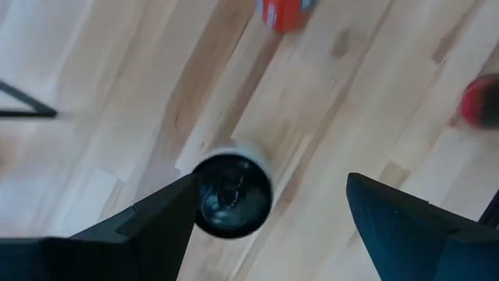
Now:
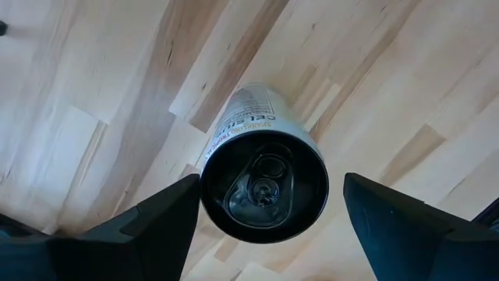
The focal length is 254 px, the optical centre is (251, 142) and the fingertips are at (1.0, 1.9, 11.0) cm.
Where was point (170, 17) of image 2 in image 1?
[176, 94]
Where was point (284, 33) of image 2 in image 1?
[261, 99]
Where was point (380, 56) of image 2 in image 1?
[339, 110]
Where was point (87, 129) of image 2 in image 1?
[108, 186]
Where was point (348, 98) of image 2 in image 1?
[319, 146]
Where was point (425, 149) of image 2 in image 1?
[394, 183]
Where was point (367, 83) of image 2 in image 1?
[332, 132]
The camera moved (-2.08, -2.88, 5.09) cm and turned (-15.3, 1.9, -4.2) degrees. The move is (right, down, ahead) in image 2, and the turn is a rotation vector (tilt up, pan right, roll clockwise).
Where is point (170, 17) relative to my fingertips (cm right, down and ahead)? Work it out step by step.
Same point in image 1: (176, 94)
Lens distortion: small
Without the rotation = (176, 94) rotated by (15.3, -1.9, 4.2) degrees = (166, 11)
Shift in y = 11 − 17 = -6 px, too small to triangulate
Depth ≈ 22.5 cm
Right of the camera ≈ -7.3 cm
Down from the camera ≈ -11.2 cm
Offset = (right, down, depth) − fingertips = (-7.3, -11.2, 22.5) − (1.0, 1.9, 11.0) = (-8.3, -13.1, 11.5) cm
If I closed now, would that point be between the fingertips? no
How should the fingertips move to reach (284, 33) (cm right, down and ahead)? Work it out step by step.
Same point in image 1: (261, 99)
Lens distortion: small
Without the rotation = (261, 99) rotated by (15.3, -1.9, 4.2) degrees = (259, 25)
Shift in x = 259 − 284 = -25 px
Pixels from centre = 259 − 251 = 8 px
Depth = (focal length × move right − pixels from centre × move ahead) / shift = (254 × (-2.08) − 8 × 5.09) / (-25) = (-528.32 − 40.72) / (-25) = -569.04 / (-25) = 22.8 cm
Right of the camera = (x − centre x) × depth / focal length = (284 − 251) × 22.8 / 254 = 3.0 cm
Down from the camera = (y − centre y) × depth / focal length = (33 − 142) × 22.8 / 254 = -9.8 cm
Offset = (right, down, depth) − fingertips = (3.0, -9.8, 22.8) − (1.0, 1.9, 11.0) = (2.0, -11.7, 11.8) cm
If I closed now, would that point be between the fingertips? no
